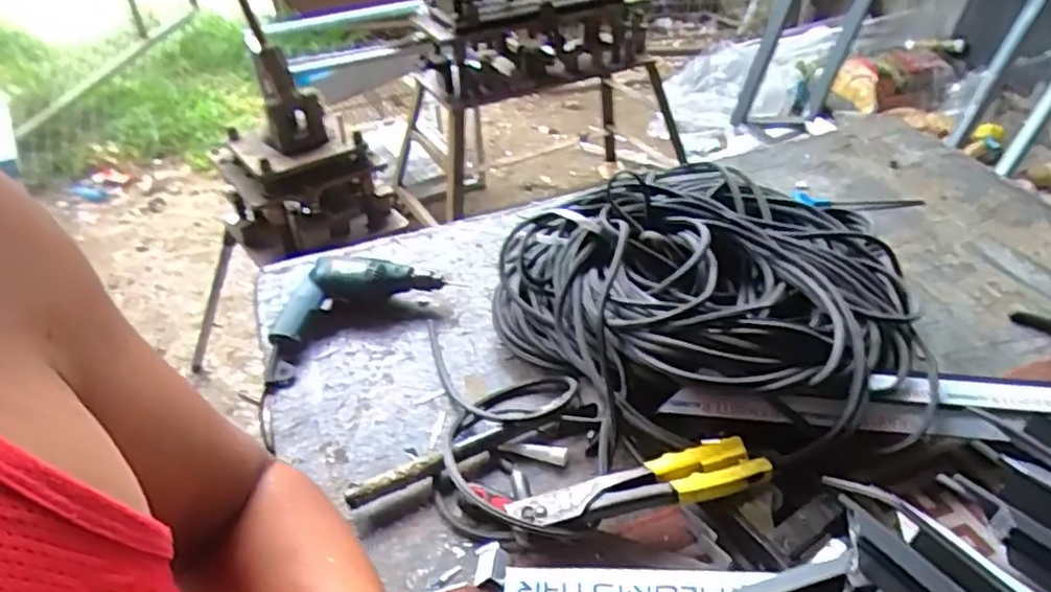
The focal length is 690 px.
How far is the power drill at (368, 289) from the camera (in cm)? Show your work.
Endpoints: (270, 342), (443, 278)
Actual span ~ 25.5 cm
Span in the image = sqrt((443 - 270)**2 + (342 - 278)**2) = 184 px
Depth = focal length * actual span / span in the image = 690 * 25.5 / 184 = 95.6 cm
